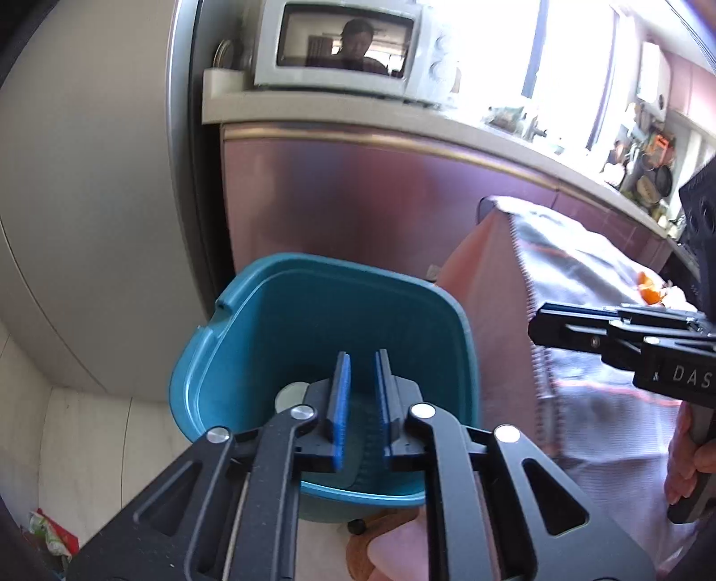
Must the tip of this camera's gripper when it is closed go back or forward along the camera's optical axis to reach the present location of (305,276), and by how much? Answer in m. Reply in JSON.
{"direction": "forward", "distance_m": 0.112}

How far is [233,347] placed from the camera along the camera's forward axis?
0.207 m

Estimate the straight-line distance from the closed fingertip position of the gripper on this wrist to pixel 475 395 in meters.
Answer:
0.103

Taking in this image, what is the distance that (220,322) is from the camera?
186 millimetres

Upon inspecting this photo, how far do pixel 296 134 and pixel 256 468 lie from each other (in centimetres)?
41.1

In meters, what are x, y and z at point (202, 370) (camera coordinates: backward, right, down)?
(-0.158, -0.107, 0.056)

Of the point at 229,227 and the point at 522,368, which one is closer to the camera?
the point at 522,368

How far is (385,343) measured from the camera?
0.894ft

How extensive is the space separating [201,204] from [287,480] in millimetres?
467

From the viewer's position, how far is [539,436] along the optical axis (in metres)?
0.101

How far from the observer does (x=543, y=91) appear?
807 millimetres

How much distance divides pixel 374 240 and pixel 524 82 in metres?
1.212

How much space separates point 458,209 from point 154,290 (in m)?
0.572

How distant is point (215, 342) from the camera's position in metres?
0.176

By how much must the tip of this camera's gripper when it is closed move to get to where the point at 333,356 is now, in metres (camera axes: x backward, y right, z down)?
(-0.168, -0.031, 0.041)

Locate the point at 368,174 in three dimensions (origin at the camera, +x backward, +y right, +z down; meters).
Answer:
(-0.418, 0.012, -0.184)

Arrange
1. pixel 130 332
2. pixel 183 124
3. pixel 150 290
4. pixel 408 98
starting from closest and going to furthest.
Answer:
pixel 183 124
pixel 150 290
pixel 130 332
pixel 408 98

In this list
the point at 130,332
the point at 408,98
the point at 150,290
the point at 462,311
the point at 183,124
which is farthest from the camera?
the point at 408,98

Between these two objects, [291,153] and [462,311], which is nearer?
[462,311]

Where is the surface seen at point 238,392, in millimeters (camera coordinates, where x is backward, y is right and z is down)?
(-221, -112, 95)

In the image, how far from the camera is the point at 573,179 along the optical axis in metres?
0.484

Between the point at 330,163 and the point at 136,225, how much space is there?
1.017ft

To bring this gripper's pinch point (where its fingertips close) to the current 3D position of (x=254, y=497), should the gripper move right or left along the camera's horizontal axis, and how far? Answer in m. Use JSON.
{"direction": "left", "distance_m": 0.022}

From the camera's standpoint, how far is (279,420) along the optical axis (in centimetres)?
7.0

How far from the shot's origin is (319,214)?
453 millimetres

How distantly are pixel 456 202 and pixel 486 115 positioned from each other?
0.675m

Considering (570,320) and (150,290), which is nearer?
(570,320)
